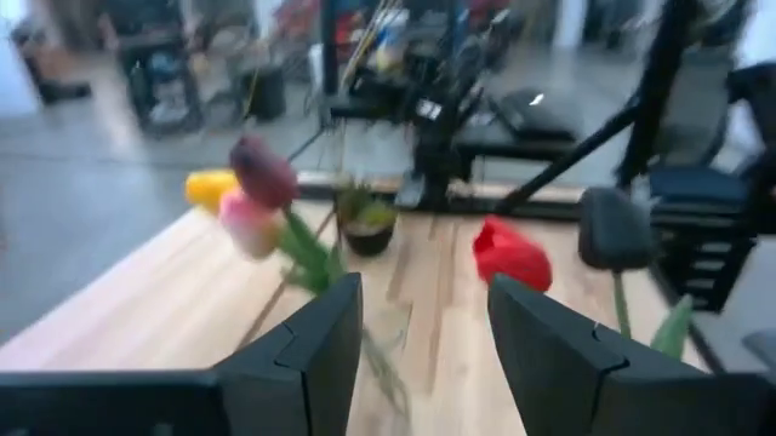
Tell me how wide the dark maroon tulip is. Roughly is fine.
About 3 cm.
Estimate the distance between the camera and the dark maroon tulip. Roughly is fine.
About 22 cm.
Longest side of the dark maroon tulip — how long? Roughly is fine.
About 4 cm.
